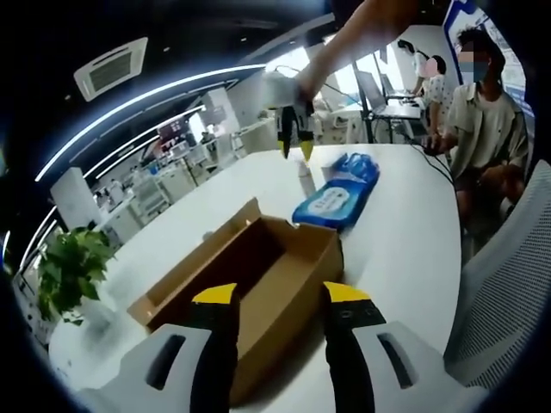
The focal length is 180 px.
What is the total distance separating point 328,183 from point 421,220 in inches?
9.94

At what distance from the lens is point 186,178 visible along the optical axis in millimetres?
2895

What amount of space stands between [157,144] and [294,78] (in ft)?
21.80

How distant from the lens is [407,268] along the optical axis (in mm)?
227

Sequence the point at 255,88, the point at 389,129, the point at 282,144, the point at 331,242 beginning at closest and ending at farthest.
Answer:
the point at 331,242, the point at 282,144, the point at 389,129, the point at 255,88

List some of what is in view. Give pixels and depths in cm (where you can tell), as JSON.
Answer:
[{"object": "green plant", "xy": [69, 272]}, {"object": "shoe box", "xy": [258, 276], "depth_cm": 32.1}, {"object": "blue soft pack", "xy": [337, 196], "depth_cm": 40.3}, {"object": "white table", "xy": [405, 241], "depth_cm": 27.0}]

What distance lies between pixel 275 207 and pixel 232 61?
197.93 inches

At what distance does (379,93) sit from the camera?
830 mm

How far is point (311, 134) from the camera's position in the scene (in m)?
0.36

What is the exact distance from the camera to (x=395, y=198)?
37.5 centimetres

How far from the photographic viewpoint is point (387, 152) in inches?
23.32

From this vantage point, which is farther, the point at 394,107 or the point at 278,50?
the point at 278,50

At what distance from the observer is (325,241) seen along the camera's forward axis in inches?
10.27

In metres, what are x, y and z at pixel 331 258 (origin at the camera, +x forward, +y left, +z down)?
(0.229, -0.066, 0.071)

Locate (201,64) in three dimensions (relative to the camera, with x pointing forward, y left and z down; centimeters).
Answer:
(288.8, 183.7, -319.9)

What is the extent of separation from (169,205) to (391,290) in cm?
330.4

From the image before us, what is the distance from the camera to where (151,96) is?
3073 mm

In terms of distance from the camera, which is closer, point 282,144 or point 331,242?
point 331,242
